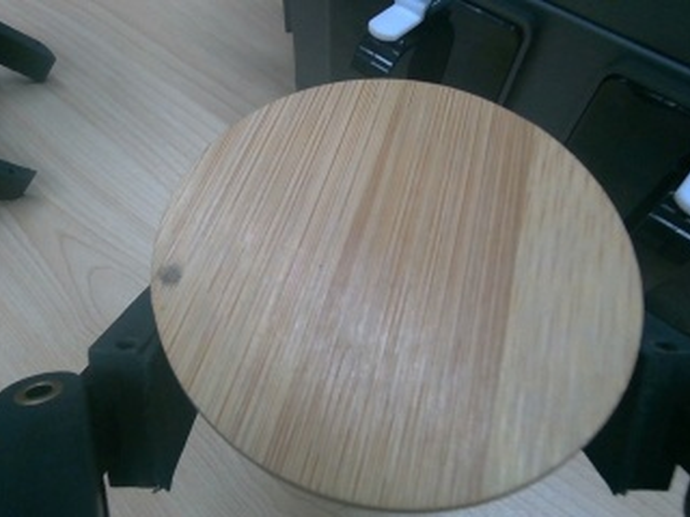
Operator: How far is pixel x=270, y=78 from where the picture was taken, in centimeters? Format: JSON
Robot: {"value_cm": 27.6}
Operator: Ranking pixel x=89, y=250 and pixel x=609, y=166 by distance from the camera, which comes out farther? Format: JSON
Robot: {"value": "pixel x=89, y=250"}
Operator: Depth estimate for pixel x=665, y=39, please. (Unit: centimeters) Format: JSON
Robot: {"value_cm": 11.2}
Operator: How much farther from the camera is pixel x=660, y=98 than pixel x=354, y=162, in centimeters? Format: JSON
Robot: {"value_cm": 4.7}
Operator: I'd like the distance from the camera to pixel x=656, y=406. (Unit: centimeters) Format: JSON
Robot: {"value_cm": 6.9}
